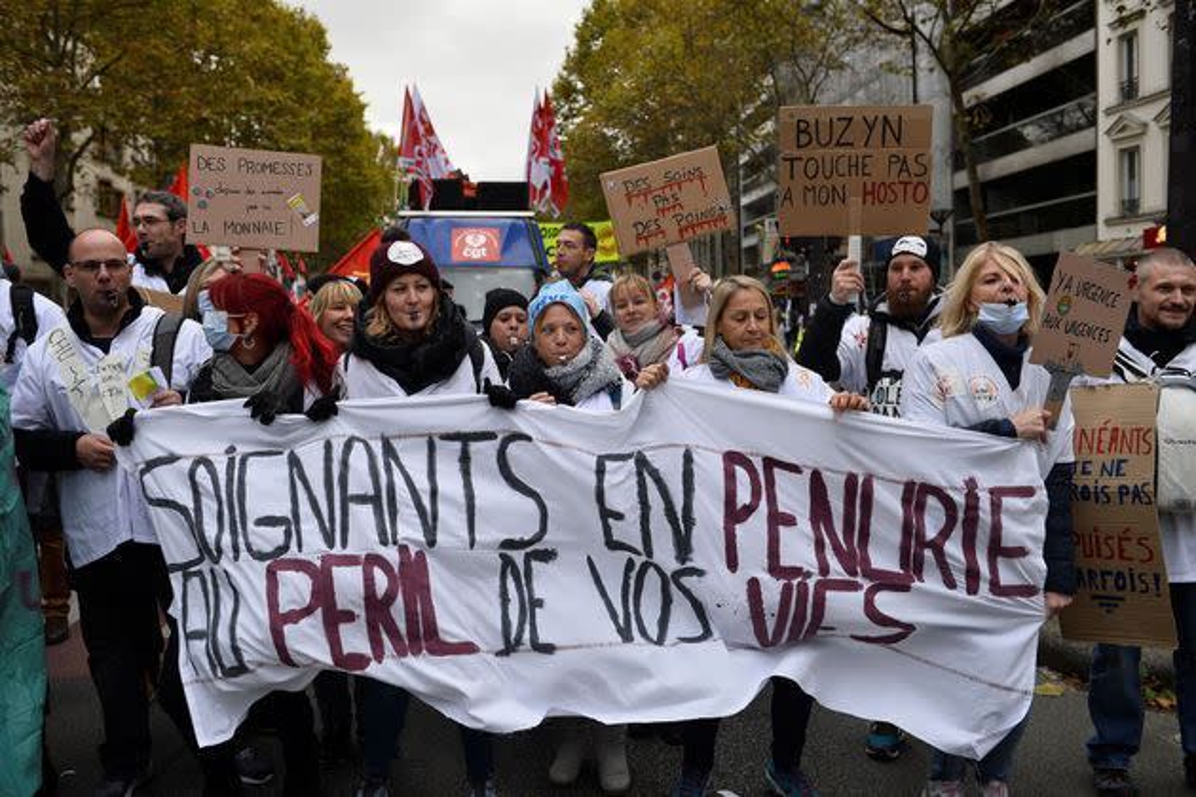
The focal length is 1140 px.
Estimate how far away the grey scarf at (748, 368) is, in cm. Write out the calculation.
Edges: (707, 357), (787, 375)
Physical size ≈ 26.6 cm
Apparent size = √((787 − 707)² + (375 − 357)²) = 82 px
Depth = focal length × physical size ÷ apparent size = 1140 × 26.6 ÷ 82 = 369.8 cm
